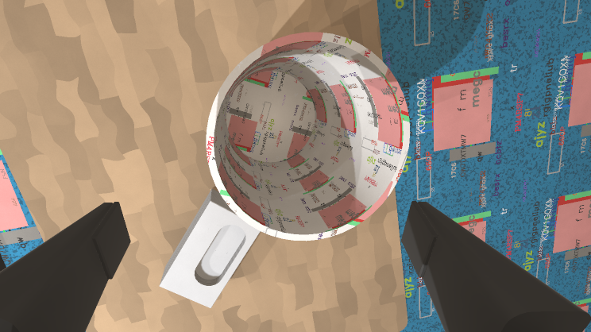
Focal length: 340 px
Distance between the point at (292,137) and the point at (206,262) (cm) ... 14.3 centimeters
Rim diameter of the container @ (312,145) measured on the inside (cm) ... 9.7 centimeters
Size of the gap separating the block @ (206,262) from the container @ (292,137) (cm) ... 4.0 centimeters
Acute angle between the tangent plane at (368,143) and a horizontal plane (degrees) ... 87°
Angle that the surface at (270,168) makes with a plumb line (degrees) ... 3°
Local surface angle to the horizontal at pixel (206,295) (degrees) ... 0°
